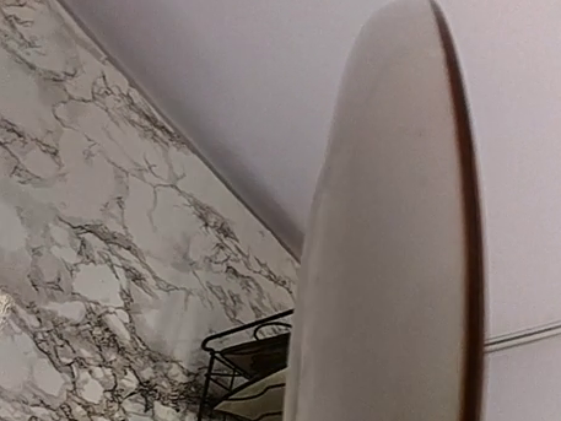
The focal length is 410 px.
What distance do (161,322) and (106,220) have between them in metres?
0.119

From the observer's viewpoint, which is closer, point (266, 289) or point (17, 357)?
point (17, 357)

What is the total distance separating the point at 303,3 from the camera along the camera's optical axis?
416 millimetres

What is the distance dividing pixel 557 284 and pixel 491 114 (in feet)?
1.585

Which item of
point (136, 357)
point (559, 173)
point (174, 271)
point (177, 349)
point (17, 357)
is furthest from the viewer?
point (559, 173)

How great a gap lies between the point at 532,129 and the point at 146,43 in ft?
1.680

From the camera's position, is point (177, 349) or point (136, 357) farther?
point (177, 349)

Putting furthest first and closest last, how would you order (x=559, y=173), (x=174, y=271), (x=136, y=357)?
(x=559, y=173) > (x=174, y=271) > (x=136, y=357)

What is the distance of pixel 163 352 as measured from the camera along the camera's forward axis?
1.303ft

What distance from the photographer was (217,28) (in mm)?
447

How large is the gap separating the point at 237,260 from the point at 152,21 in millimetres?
329

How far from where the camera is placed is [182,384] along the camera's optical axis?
15.80 inches

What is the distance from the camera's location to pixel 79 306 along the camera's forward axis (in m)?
0.333

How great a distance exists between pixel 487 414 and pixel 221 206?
2.645 feet

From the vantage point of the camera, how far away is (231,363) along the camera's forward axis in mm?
441

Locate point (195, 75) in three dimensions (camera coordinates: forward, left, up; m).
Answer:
(0.495, 0.107, 0.169)

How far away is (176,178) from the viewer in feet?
1.661

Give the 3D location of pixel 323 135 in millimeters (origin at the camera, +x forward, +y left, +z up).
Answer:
(544, -56, 100)

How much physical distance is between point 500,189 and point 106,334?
22.11 inches

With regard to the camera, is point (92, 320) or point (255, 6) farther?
point (255, 6)

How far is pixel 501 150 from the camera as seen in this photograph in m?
0.519

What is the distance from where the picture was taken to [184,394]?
399 mm

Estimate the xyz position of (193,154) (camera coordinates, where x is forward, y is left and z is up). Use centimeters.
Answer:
(55.1, 11.8, 7.7)
